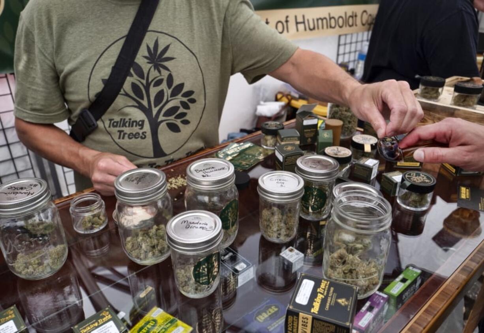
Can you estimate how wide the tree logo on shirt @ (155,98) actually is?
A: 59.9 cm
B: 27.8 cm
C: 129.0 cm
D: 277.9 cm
B
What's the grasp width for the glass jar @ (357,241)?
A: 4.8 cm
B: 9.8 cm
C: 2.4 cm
B
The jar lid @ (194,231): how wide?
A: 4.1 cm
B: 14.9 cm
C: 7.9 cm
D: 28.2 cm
C
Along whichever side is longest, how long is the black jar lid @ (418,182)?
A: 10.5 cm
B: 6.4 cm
B
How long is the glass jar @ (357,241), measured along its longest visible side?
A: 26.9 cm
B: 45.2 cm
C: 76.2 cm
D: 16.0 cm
D
